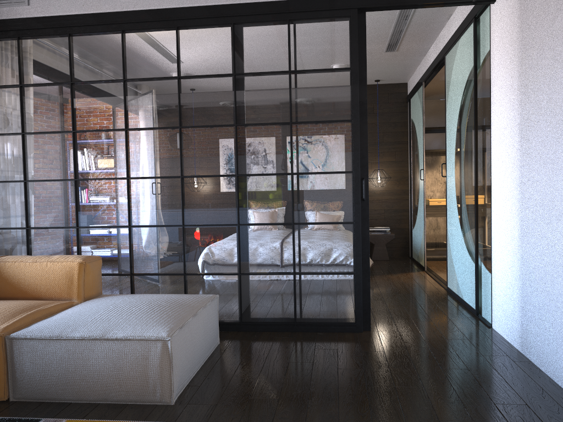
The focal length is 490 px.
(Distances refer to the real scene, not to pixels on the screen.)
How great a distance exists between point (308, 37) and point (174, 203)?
1.59m

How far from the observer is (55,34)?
149 inches

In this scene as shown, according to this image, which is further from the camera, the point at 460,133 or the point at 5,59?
the point at 460,133

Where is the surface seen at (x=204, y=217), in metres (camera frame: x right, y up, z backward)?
(-0.58, -0.02, -3.72)

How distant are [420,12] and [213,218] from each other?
2.82 meters

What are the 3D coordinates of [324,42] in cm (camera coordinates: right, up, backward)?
(31, 125, -356)

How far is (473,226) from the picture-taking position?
4.08 meters

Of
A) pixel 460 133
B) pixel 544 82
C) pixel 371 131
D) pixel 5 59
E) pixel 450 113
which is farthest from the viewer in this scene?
pixel 371 131

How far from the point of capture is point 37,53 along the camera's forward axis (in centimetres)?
381

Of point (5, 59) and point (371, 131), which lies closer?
point (5, 59)

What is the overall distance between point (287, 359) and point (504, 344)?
1475mm

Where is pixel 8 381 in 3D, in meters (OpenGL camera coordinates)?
(-1.42, -0.87, -2.54)

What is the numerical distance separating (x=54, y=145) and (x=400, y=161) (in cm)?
530

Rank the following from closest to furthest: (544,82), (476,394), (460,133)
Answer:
(476,394) → (544,82) → (460,133)

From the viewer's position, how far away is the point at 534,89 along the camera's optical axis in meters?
2.81

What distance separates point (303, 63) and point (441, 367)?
2274 millimetres

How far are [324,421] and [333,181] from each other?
1.82m

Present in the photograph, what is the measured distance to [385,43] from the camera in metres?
5.57

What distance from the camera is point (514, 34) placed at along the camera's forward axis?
310 centimetres

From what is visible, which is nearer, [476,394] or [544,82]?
[476,394]

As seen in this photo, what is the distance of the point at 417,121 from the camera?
6734mm

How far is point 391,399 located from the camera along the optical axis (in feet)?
8.01

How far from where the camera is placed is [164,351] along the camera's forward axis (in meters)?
2.42
